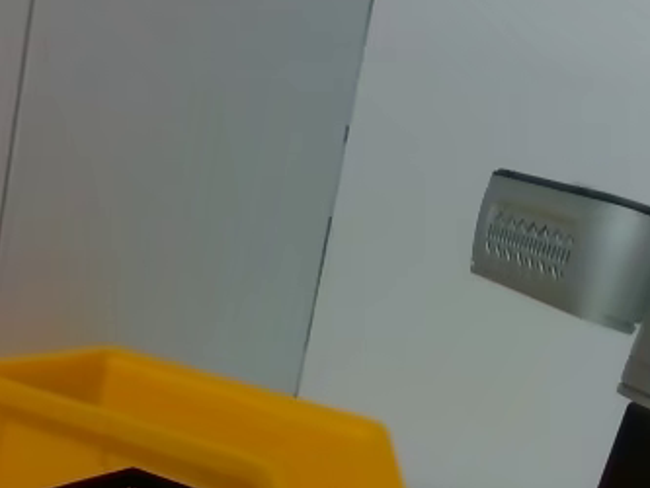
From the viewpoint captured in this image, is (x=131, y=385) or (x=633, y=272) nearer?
(x=633, y=272)

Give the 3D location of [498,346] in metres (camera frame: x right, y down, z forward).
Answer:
(0.135, 0.080, 0.928)

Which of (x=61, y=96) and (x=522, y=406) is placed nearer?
(x=61, y=96)

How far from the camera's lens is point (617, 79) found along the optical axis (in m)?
0.90

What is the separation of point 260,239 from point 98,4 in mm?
272

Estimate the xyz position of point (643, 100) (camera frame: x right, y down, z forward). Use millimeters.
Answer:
(232, -104, 890)

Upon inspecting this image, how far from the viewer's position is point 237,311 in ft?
2.82

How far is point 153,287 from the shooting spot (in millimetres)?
742

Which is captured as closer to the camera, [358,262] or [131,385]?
[131,385]

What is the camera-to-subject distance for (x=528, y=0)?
0.92 metres

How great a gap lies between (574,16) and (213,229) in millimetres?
324

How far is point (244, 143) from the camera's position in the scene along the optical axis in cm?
81.6

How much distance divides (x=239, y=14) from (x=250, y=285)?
0.663 ft

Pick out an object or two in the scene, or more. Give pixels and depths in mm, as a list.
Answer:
- trash can (205, 467): 523 mm

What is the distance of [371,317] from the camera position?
0.96m

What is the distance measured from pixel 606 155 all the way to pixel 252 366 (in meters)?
0.31

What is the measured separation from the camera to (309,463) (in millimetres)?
642

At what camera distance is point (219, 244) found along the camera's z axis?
2.666ft
